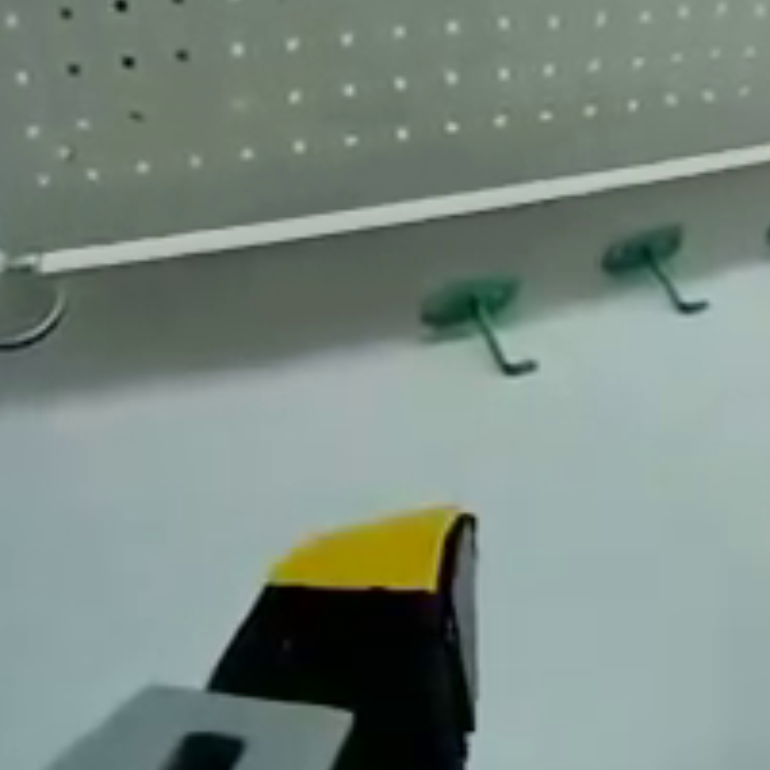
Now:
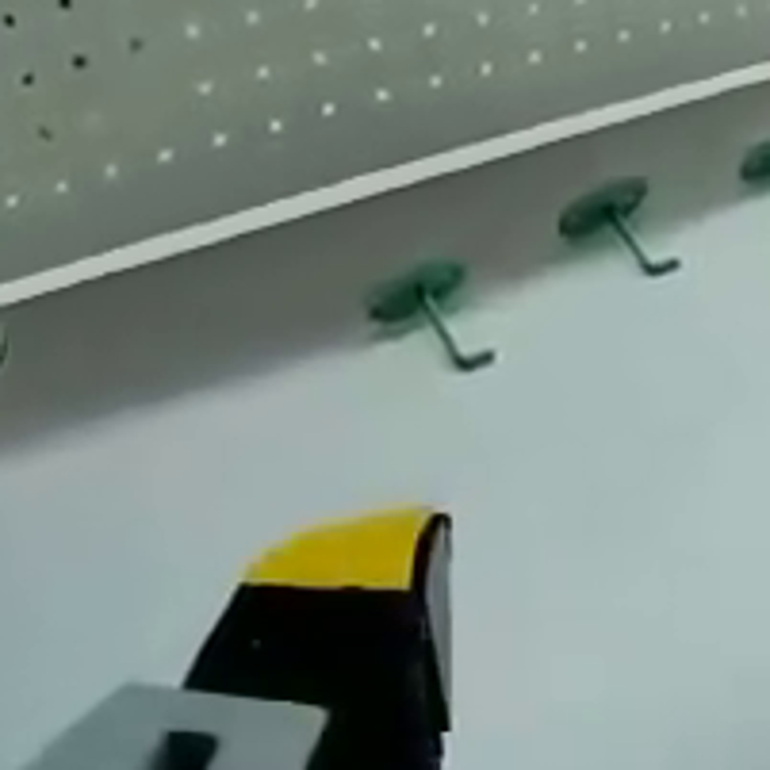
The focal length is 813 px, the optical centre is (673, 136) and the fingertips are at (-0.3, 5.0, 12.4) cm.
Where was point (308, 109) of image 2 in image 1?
[381, 130]
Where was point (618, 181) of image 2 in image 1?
[658, 228]
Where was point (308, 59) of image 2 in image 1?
[385, 84]
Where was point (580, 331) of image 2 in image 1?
[614, 356]
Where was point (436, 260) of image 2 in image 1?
[489, 278]
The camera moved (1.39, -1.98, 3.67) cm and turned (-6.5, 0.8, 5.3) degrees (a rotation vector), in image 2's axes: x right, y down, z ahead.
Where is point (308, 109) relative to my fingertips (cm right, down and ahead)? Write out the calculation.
Same point in image 1: (381, 130)
Lens distortion: too large to triangulate
Depth by eye ~ 33.1 cm
Right of the camera ~ -16.0 cm
Down from the camera ~ -1.2 cm
From the fingertips = (right, down, depth) - fingertips = (-16.0, -1.2, 33.1) - (-0.3, 5.0, 12.4) = (-15.7, -6.2, 20.7) cm
Would closing now pinch that exact spot? no
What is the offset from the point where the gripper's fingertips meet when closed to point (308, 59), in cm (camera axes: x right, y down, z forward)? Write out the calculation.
Same point in image 1: (385, 84)
Lens distortion: too large to triangulate
Depth by eye ~ 32.1 cm
Right of the camera ~ -15.6 cm
Down from the camera ~ -3.3 cm
From the fingertips = (right, down, depth) - fingertips = (-15.6, -3.3, 32.1) - (-0.3, 5.0, 12.4) = (-15.3, -8.3, 19.7) cm
Would closing now pinch that exact spot? no
